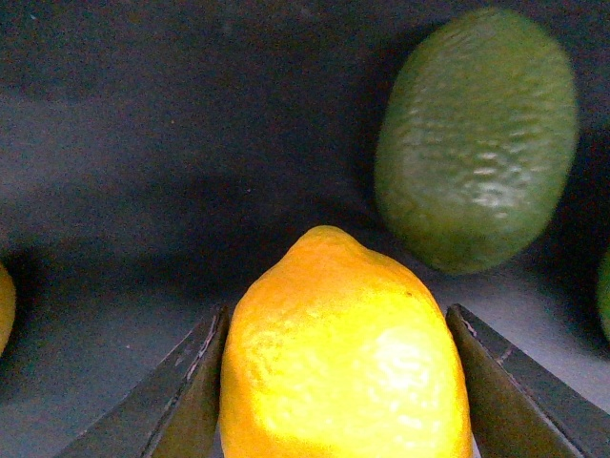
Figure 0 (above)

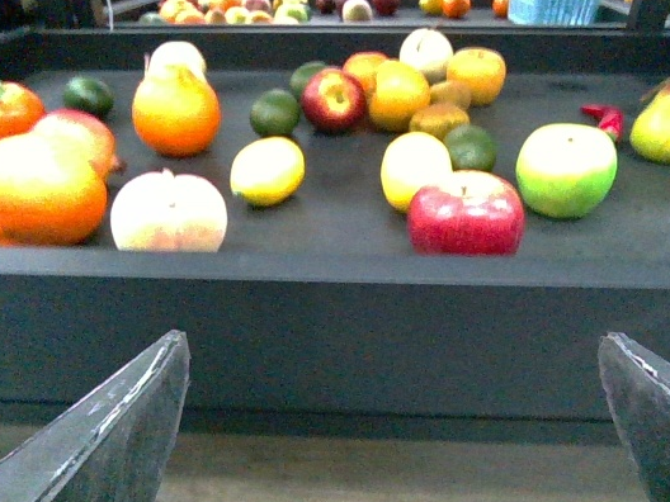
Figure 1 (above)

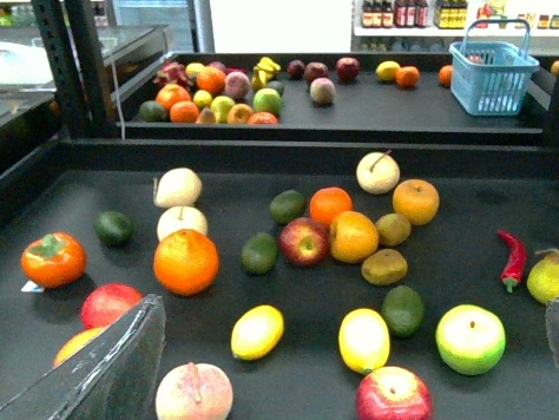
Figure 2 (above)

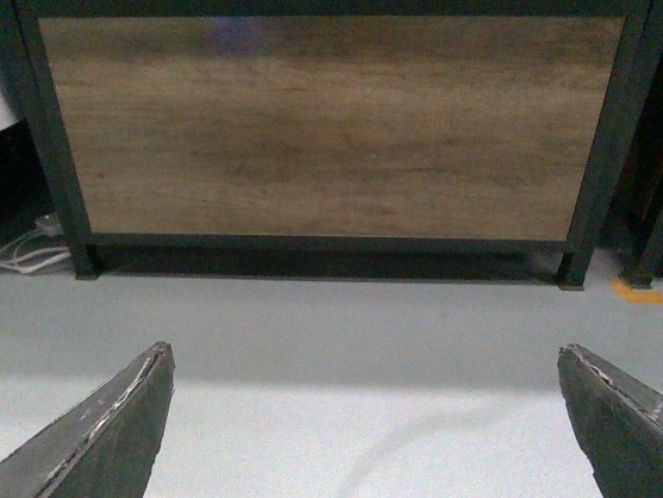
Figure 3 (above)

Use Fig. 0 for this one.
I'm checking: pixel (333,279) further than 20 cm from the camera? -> no
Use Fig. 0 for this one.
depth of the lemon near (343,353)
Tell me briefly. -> 7.6 cm or so.
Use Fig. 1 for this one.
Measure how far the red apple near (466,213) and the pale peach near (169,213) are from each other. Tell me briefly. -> Close to 20.4 cm.
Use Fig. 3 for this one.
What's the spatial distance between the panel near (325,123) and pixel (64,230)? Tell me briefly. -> I get 60.8 cm.
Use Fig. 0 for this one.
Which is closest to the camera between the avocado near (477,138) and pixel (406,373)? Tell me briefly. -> Pixel (406,373) sits closer.
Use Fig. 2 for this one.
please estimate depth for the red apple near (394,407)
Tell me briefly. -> Somewhere near 47.9 cm.
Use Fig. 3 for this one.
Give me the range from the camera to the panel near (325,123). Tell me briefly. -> I'd estimate 85.9 cm.
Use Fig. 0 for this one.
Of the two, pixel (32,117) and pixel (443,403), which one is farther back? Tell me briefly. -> Pixel (32,117), by depth.
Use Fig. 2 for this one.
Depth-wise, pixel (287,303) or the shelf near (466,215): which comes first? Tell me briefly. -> Pixel (287,303) is the nearer one.
